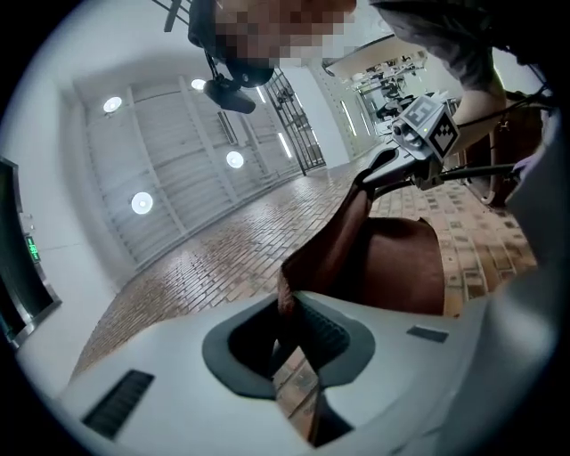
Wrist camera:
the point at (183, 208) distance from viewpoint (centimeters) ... 342
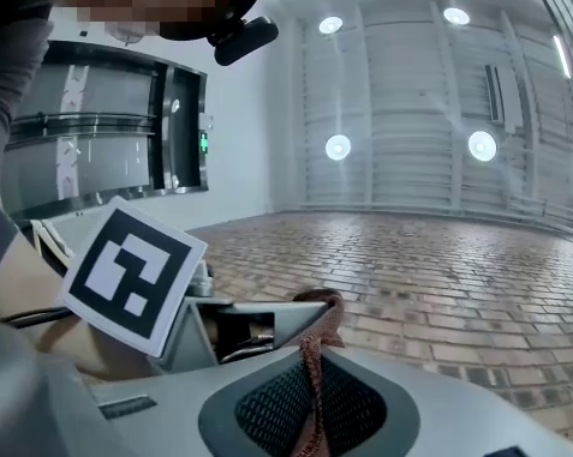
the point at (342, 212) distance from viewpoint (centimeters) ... 325
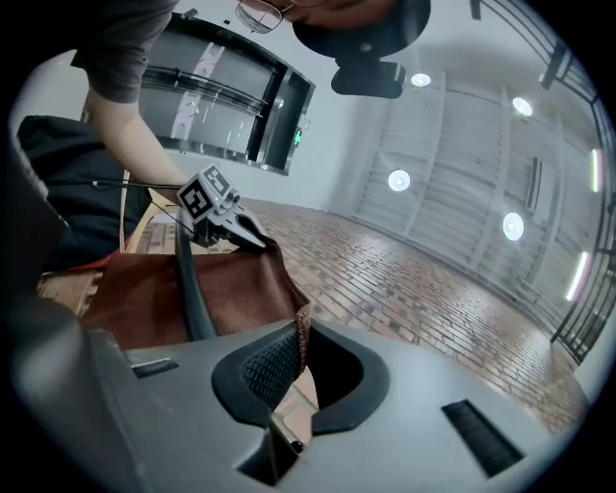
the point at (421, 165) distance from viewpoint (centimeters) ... 307
